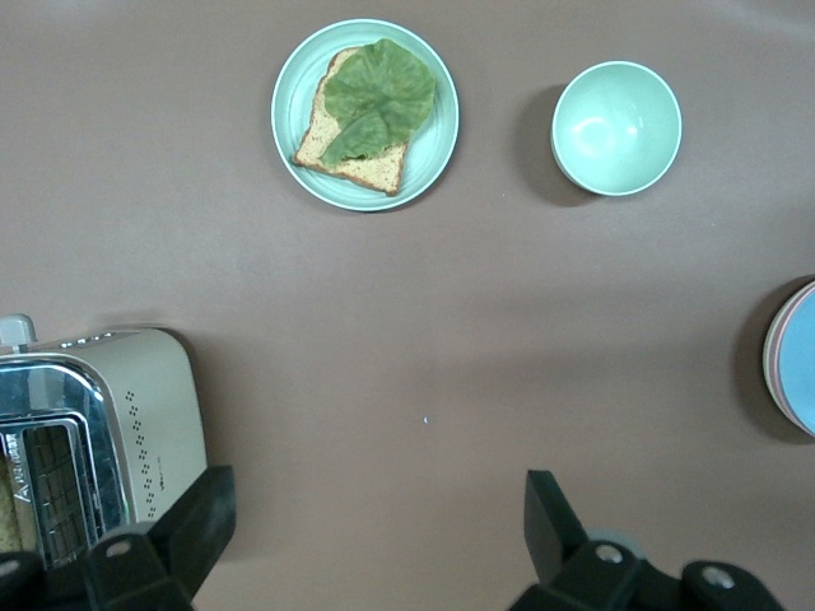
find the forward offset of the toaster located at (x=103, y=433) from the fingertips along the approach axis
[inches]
It's 8.7 inches.
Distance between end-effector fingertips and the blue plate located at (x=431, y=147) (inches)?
It measures 17.6 inches.
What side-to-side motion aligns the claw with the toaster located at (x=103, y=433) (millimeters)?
From here, 236 millimeters left.
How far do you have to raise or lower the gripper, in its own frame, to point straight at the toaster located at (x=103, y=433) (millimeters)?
Go 55 millimeters down.
